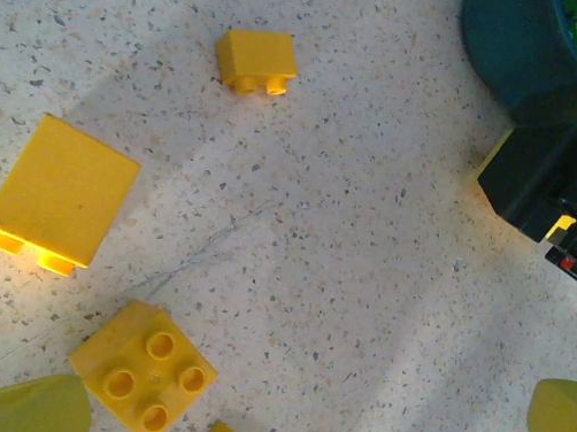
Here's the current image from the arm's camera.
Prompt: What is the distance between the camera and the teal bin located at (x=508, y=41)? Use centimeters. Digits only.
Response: 26

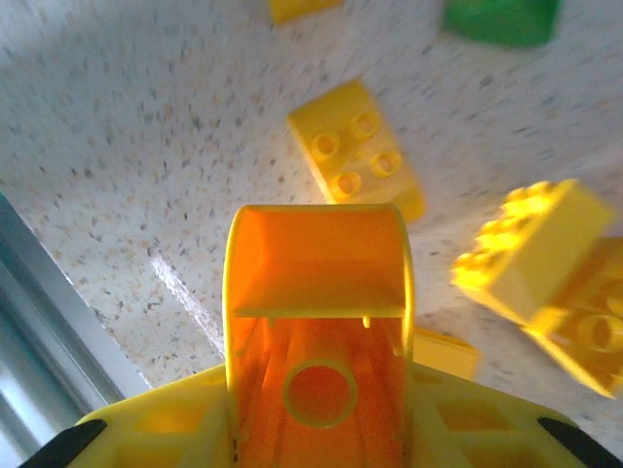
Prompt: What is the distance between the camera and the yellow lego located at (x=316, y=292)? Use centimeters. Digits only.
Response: 7

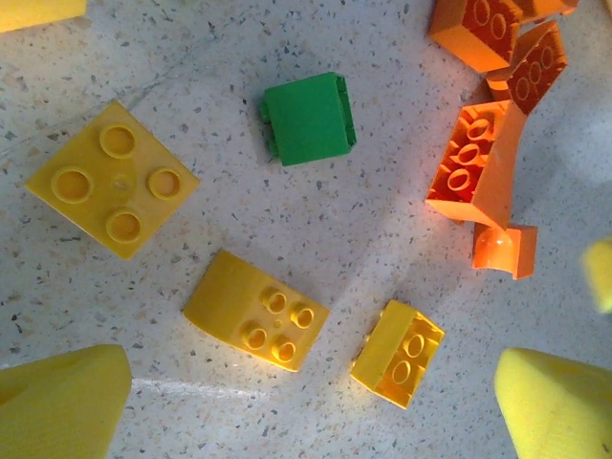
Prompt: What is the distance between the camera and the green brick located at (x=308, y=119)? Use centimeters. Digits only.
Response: 15

